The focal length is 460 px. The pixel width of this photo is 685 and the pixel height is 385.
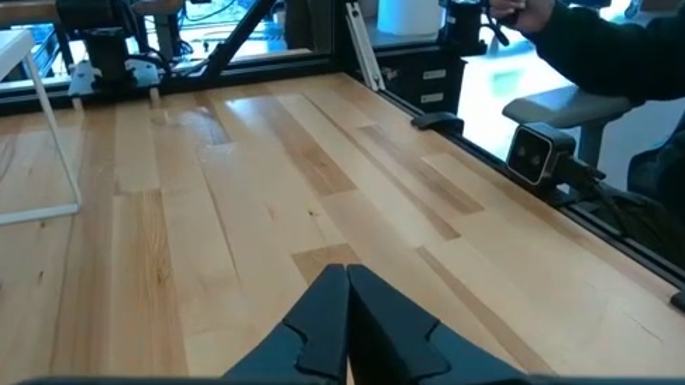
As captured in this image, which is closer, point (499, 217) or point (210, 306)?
point (210, 306)

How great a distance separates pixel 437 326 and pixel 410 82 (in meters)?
0.829

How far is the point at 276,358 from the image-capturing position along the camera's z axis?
0.062m

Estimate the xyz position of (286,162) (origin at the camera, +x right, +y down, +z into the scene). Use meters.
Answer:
(-0.061, -0.032, 0.495)

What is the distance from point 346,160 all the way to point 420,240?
159 mm

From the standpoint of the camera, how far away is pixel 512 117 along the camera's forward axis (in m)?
0.848

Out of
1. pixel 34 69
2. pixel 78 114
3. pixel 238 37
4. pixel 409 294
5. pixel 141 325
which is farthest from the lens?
pixel 238 37

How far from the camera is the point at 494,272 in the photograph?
341mm

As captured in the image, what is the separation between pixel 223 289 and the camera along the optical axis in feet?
1.045

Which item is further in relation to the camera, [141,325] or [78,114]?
[78,114]

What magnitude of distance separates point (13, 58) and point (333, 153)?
315mm

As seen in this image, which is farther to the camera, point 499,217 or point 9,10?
point 9,10

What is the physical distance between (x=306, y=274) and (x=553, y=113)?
0.630 metres

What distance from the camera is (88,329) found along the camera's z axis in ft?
0.927

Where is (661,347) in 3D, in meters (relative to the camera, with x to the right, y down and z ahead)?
(0.191, 0.093, 0.284)

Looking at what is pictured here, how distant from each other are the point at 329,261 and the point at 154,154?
0.283m

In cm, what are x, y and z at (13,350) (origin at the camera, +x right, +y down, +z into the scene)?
(-20.6, 9.9, 26.4)

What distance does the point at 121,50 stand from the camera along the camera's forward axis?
66.2 centimetres

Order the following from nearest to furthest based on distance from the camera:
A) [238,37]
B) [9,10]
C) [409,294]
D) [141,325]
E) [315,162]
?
[141,325]
[409,294]
[315,162]
[9,10]
[238,37]

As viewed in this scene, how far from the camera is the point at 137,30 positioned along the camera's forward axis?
675mm

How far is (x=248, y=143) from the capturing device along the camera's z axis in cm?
54.4

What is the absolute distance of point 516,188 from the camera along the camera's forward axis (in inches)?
17.74

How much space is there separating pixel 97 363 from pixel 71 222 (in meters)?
0.179
